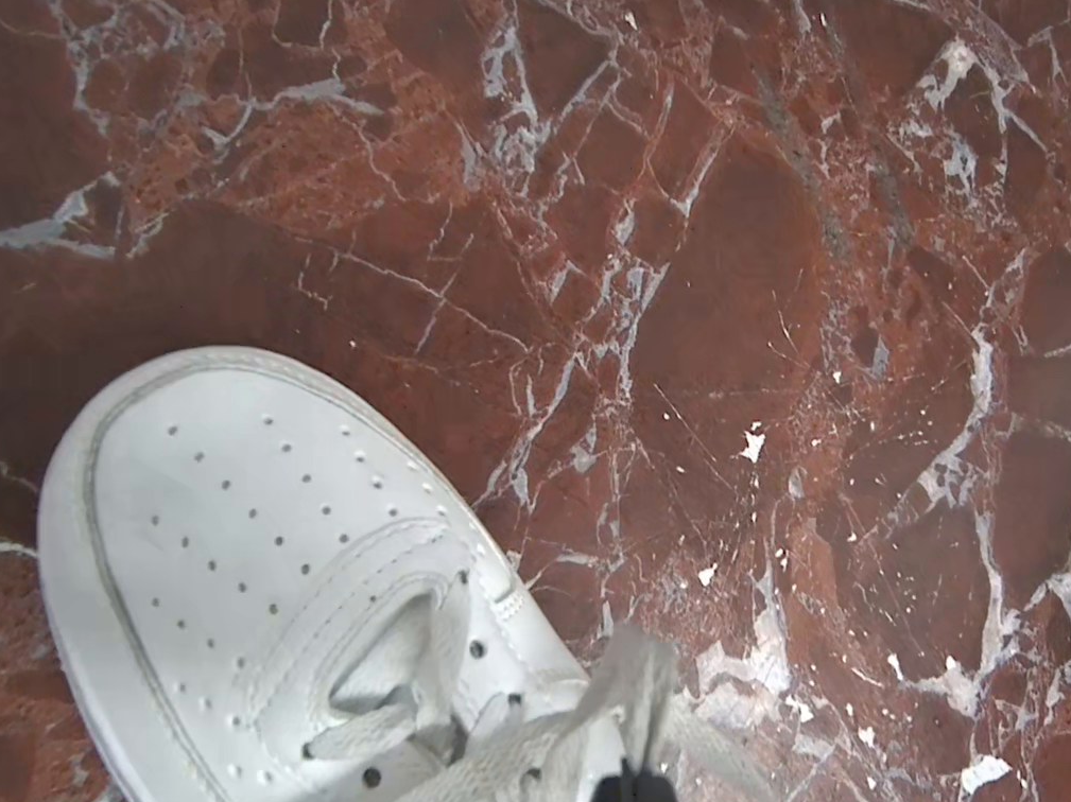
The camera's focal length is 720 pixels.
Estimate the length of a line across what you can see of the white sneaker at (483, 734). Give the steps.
Real size ~ 18.7 cm
Opposite edges: (75, 695), (743, 759)
Apparent size = sqrt((743 - 75)**2 + (759 - 695)**2) = 671 px
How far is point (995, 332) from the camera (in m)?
0.341
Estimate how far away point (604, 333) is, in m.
0.256
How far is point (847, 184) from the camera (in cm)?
31.9
